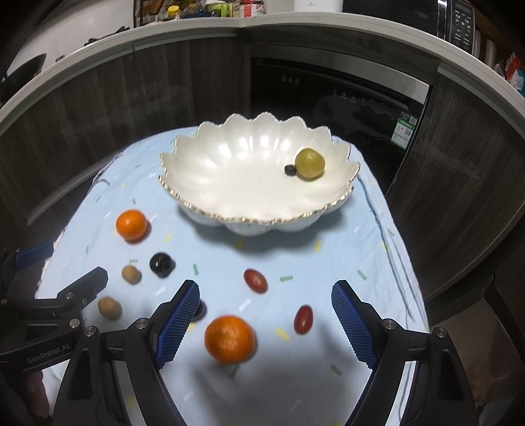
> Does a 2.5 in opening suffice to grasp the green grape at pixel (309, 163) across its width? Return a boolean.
true
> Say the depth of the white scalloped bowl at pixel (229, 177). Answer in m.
Close to 0.323 m.
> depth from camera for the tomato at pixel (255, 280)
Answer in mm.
Depth: 201 mm.
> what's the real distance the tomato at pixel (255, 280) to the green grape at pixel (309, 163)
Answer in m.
Just about 0.192 m.
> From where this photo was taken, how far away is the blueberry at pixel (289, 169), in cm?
Roughly 31.6 cm.
